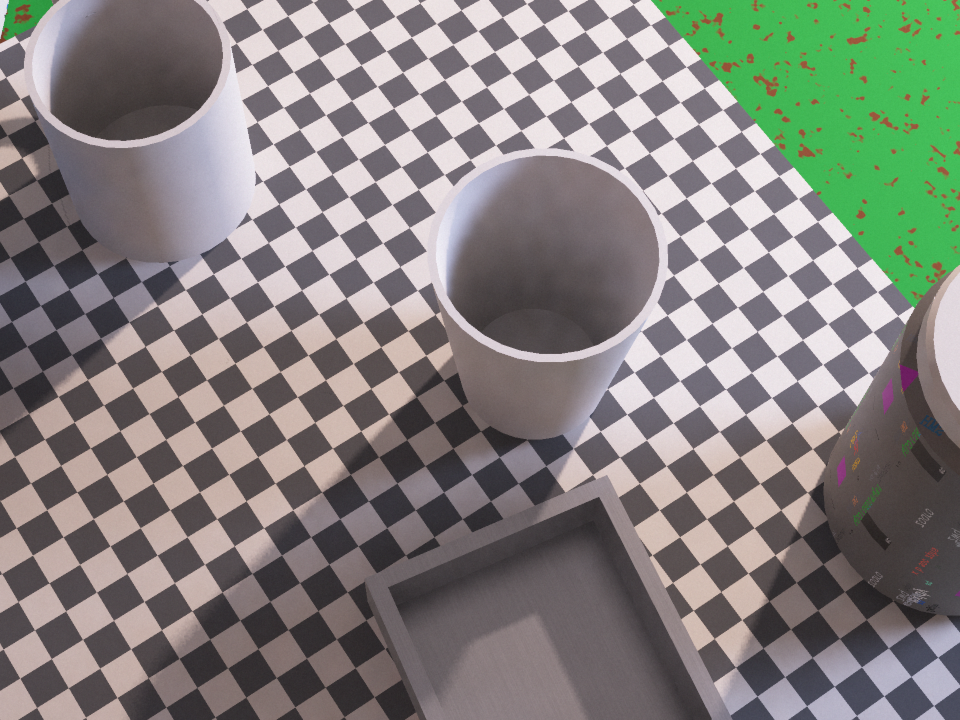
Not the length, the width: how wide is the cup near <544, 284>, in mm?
80 millimetres
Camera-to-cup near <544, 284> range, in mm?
670 millimetres
